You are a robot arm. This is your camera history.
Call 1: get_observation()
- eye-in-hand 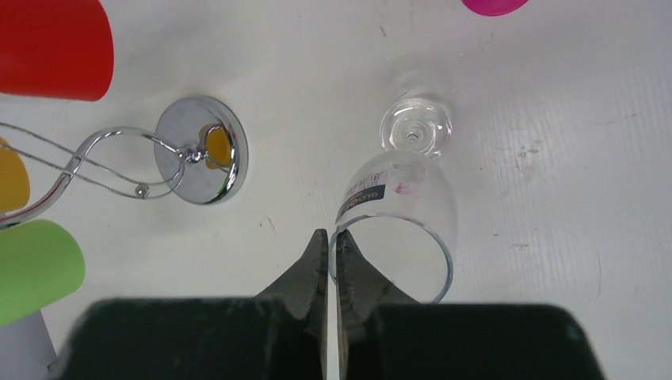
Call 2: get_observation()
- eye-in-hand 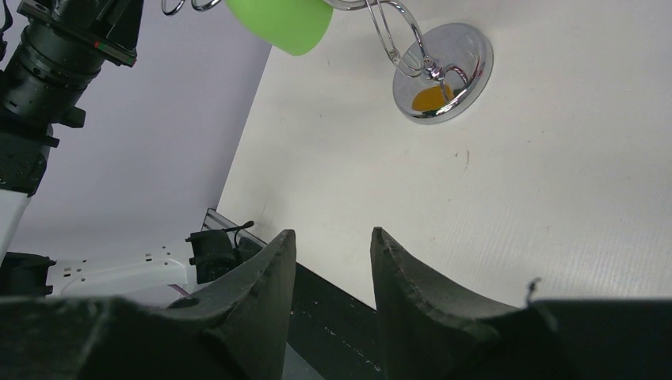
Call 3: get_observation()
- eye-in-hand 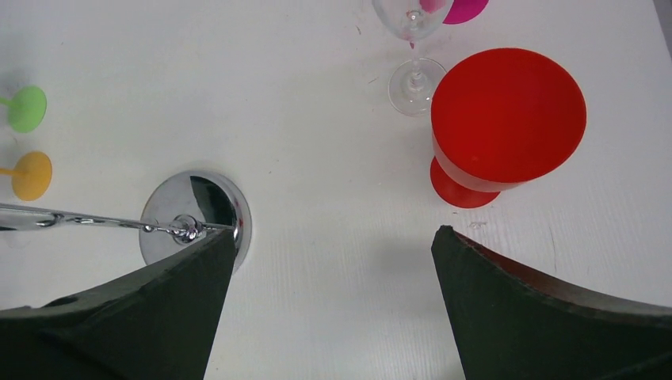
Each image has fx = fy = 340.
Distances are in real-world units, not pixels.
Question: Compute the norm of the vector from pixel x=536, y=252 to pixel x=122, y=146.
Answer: 52.6 centimetres

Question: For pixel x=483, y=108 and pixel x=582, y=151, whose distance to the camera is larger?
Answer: pixel x=582, y=151

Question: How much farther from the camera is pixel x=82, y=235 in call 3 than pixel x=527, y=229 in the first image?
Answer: 12.3 centimetres

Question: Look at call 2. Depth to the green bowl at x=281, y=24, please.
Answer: 33.1 centimetres

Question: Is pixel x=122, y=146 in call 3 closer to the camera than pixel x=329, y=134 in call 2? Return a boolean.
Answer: true

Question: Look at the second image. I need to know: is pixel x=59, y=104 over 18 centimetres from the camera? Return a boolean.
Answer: true

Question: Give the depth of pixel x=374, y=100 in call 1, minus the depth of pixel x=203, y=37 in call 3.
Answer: -9.0 centimetres

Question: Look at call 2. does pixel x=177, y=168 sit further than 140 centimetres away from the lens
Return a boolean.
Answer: false

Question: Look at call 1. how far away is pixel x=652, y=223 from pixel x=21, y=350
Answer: 106.7 centimetres

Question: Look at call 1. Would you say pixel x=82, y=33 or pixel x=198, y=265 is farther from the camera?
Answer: pixel x=198, y=265

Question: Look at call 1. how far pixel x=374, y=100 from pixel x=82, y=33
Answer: 25.8 centimetres

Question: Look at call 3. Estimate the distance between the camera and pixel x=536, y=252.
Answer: 33.2 centimetres

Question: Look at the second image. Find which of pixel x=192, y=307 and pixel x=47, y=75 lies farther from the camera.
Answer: pixel x=47, y=75

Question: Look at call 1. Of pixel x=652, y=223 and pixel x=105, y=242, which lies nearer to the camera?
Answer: pixel x=652, y=223

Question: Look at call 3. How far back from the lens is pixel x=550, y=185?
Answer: 33.6 centimetres

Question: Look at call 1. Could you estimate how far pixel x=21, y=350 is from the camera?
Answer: 70.7 centimetres

